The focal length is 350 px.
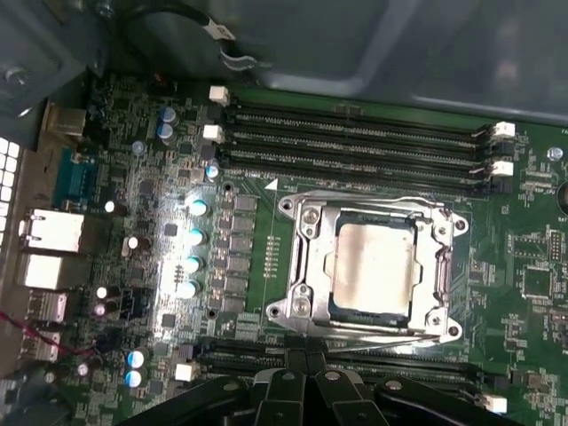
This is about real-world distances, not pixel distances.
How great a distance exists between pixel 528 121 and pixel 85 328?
10.56 inches

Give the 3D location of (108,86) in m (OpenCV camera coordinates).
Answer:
(-0.097, -0.073, 0.193)

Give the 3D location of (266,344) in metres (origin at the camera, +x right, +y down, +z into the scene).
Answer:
(-0.009, 0.066, 0.181)

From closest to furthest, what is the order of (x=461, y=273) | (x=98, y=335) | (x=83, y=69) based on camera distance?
(x=83, y=69) → (x=98, y=335) → (x=461, y=273)

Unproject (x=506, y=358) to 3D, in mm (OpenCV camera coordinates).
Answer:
(119, 75, 186)

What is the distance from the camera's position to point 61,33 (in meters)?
0.13

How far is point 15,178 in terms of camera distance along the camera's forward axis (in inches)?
5.86

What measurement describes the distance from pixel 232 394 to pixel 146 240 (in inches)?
4.17

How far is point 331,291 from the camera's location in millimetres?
180

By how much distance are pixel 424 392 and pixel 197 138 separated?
0.519ft

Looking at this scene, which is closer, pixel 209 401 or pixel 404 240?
pixel 209 401

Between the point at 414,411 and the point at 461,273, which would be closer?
the point at 414,411

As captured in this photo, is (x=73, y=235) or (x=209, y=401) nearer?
(x=209, y=401)

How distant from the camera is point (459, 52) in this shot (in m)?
0.15

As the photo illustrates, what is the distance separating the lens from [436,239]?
18.4cm

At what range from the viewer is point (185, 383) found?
0.553 ft

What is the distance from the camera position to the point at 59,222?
15.5 centimetres

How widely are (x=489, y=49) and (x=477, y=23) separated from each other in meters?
0.02

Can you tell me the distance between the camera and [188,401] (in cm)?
9.7

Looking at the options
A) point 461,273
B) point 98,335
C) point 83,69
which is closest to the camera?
point 83,69

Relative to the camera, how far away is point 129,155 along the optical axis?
0.623 ft

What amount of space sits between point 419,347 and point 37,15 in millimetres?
215
